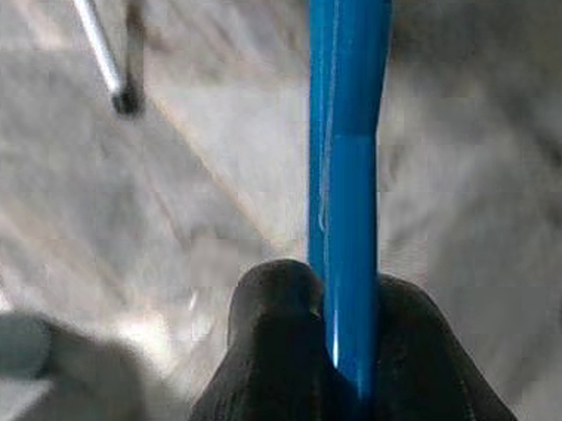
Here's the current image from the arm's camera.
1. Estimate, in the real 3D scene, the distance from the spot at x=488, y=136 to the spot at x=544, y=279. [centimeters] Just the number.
18
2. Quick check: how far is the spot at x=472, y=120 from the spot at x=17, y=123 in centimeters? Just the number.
60
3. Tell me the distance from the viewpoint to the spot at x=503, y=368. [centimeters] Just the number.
65
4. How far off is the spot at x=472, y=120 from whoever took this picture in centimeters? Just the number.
74
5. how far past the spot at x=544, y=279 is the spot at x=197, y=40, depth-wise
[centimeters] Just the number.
16
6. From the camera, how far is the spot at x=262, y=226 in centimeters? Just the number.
74
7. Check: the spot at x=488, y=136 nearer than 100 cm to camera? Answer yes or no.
Yes
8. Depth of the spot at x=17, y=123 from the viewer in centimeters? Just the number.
84
